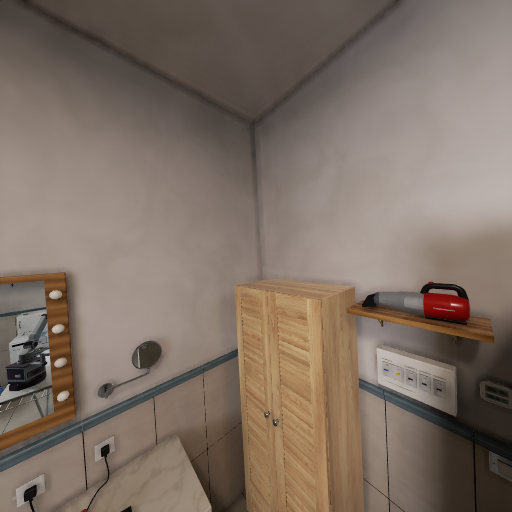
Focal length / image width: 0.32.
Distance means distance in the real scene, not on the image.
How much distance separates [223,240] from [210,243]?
12.0 centimetres

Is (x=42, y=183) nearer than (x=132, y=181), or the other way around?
(x=42, y=183)

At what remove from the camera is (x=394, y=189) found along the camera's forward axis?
3.229 ft

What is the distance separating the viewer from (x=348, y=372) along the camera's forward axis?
3.452 ft

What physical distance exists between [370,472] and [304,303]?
1.197m

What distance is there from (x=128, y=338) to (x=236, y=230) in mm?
1051

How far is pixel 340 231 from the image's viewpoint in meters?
1.210

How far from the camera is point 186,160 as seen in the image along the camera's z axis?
1.348 m

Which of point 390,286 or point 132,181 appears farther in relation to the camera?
point 132,181

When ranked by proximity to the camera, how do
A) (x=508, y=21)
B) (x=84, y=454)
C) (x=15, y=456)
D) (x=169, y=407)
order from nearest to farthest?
(x=508, y=21), (x=15, y=456), (x=84, y=454), (x=169, y=407)

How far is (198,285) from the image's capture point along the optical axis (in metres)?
1.389

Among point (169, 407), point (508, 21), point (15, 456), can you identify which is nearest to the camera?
point (508, 21)

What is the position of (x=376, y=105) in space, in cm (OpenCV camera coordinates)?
(65.9, -82.3, 102.5)

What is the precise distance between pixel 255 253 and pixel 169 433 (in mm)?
1420

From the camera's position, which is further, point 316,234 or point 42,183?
point 316,234

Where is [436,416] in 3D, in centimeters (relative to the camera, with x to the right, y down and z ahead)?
(85.4, 75.9, 88.7)

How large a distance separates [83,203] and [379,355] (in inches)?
70.05

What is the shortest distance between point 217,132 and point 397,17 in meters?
1.189

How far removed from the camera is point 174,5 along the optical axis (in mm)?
906

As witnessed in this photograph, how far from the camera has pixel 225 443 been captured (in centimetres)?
150.8

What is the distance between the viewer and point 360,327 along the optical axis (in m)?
1.148

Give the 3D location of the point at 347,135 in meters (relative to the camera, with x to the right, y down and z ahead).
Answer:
(0.559, -0.737, 1.146)

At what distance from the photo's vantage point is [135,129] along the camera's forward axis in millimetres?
1146
